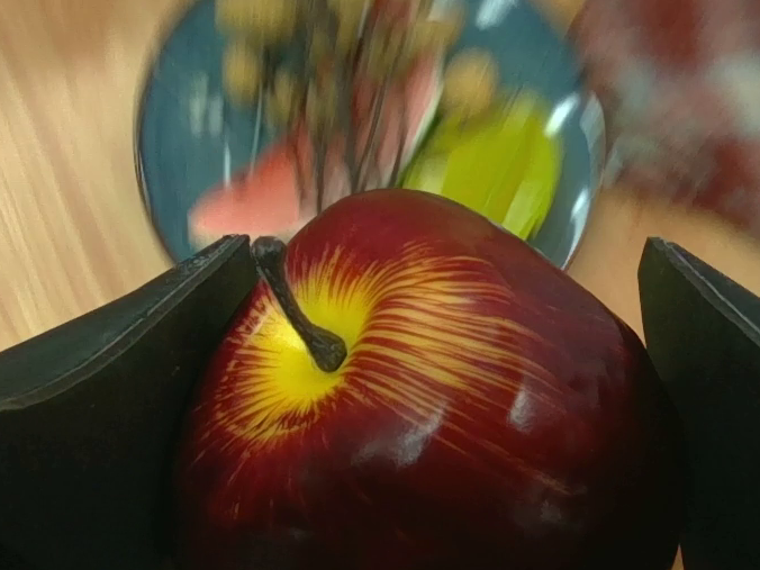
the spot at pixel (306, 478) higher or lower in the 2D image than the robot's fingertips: lower
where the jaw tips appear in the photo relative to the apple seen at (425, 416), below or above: above
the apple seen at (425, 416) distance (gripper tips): 59 mm
